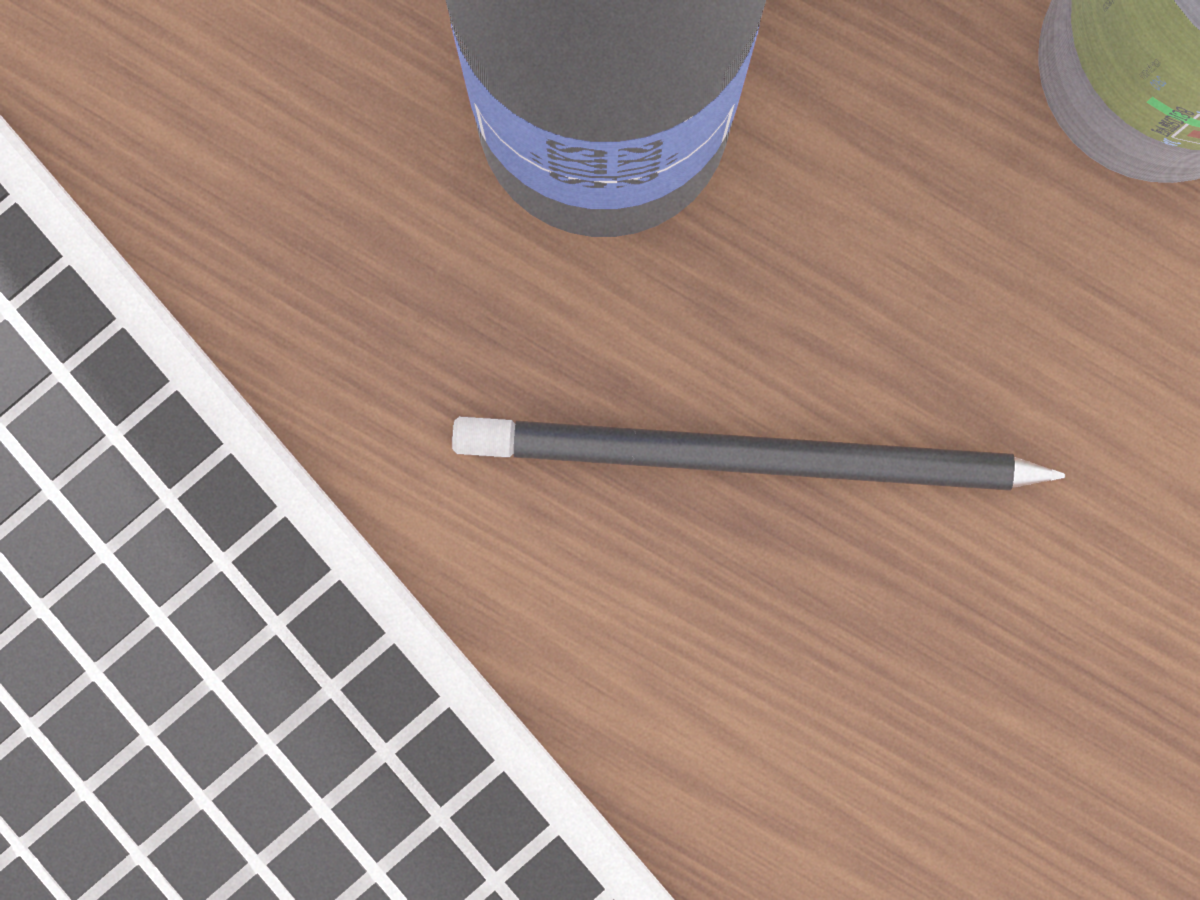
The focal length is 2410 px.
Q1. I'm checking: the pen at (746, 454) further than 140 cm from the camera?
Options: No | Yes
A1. No

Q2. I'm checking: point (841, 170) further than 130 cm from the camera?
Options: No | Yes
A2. No

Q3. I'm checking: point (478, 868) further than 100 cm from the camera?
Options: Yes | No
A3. No

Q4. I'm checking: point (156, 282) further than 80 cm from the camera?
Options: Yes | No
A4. No

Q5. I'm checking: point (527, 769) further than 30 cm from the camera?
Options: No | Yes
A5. Yes

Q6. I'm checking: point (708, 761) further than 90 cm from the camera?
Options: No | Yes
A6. No

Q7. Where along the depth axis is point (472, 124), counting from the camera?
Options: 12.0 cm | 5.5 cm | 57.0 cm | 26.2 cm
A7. 57.0 cm

